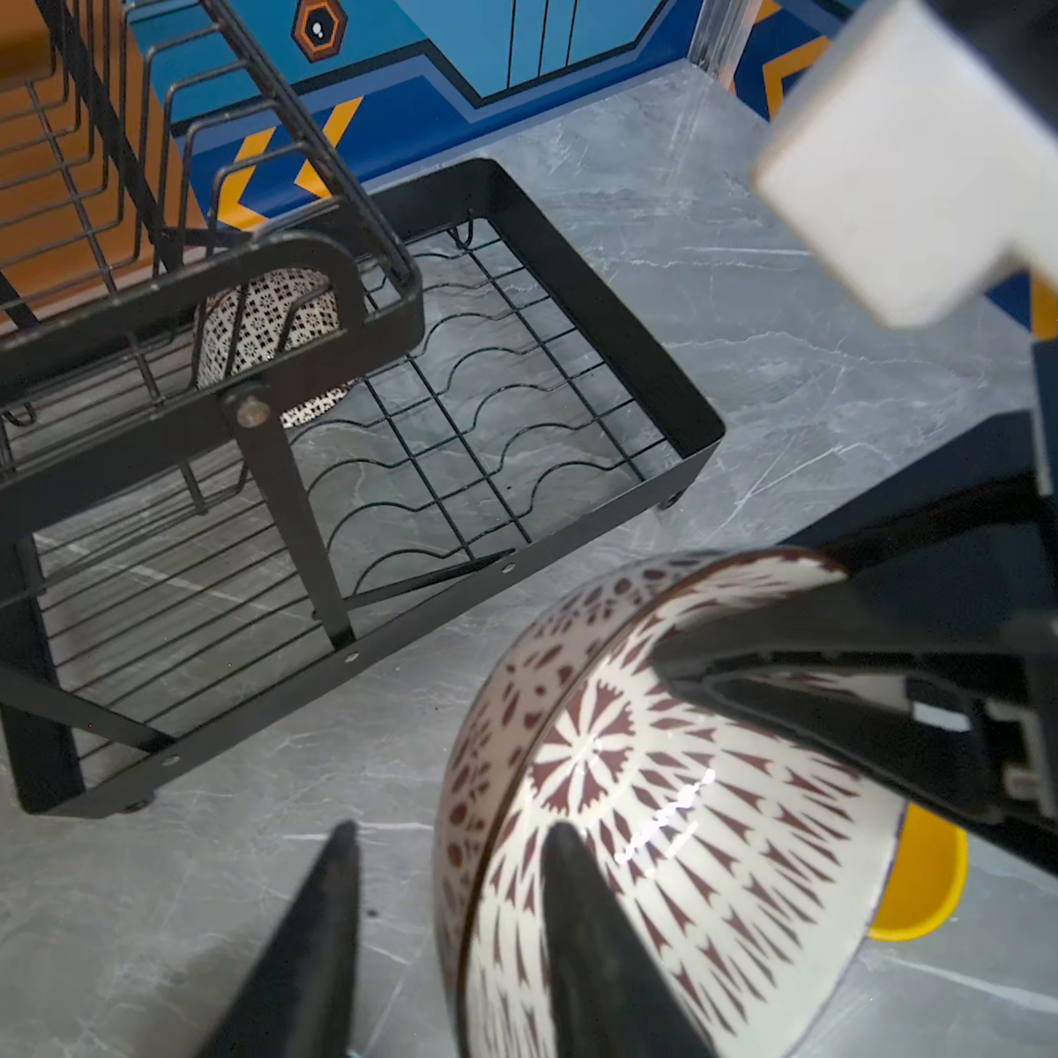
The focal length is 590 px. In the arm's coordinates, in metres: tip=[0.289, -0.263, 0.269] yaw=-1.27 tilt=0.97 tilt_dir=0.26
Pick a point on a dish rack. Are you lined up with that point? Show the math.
Dish rack: pixel (48, 479)
Spot straight below the gripper: (458, 853)
Error right in the image ≈ -0.090 m
Error up in the image ≈ 0.069 m
Image right, in the arm's axes = (cos(yaw), sin(yaw)) = (cos(-1.27), sin(-1.27)) = (0.296, -0.955)
Image up, in the arm's axes = (-sin(yaw), cos(yaw)) = (0.955, 0.296)
Move = error right * image right + error up * image up = -0.090 * (0.296, -0.955) + 0.069 * (0.955, 0.296) = (0.039, 0.106) m
Goal = tip + move = (0.289, -0.263) + (0.039, 0.106) = (0.328, -0.157) m
Distance to move = sqrt(0.039^2 + 0.106^2) = 0.113 m
Lined up (within 0.02 m)? 0.113 >= 0.02, so no
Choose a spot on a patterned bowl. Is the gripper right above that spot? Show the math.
Patterned bowl: pixel (742, 839)
Spot straight below the gripper: (458, 853)
Error right in the image ≈ 0.078 m
Error up in the image ≈ 0.004 m
Image right, in the arm's axes = (cos(yaw), sin(yaw)) = (cos(-1.27), sin(-1.27)) = (0.296, -0.955)
Image up, in the arm's axes = (-sin(yaw), cos(yaw)) = (0.955, 0.296)
Move = error right * image right + error up * image up = 0.078 * (0.296, -0.955) + 0.004 * (0.955, 0.296) = (0.027, -0.073) m
Goal = tip + move = (0.289, -0.263) + (0.027, -0.073) = (0.316, -0.336) m
Distance to move = sqrt(0.027^2 + (-0.073)^2) = 0.078 m
Lined up (within 0.02 m)? 0.078 >= 0.02, so no
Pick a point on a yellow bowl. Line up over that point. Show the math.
Yellow bowl: pixel (930, 868)
Spot straight below the gripper: (458, 853)
Error right in the image ≈ 0.218 m
Error up in the image ≈ -0.003 m
Image right, in the arm's axes = (cos(yaw), sin(yaw)) = (cos(-1.27), sin(-1.27)) = (0.296, -0.955)
Image up, in the arm's axes = (-sin(yaw), cos(yaw)) = (0.955, 0.296)
Move = error right * image right + error up * image up = 0.218 * (0.296, -0.955) + (-0.003) * (0.955, 0.296) = (0.062, -0.209) m
Goal = tip + move = (0.289, -0.263) + (0.062, -0.209) = (0.351, -0.472) m
Distance to move = sqrt(0.062^2 + (-0.209)^2) = 0.218 m
Lined up already (within 0.02 m)? 0.218 >= 0.02, so no
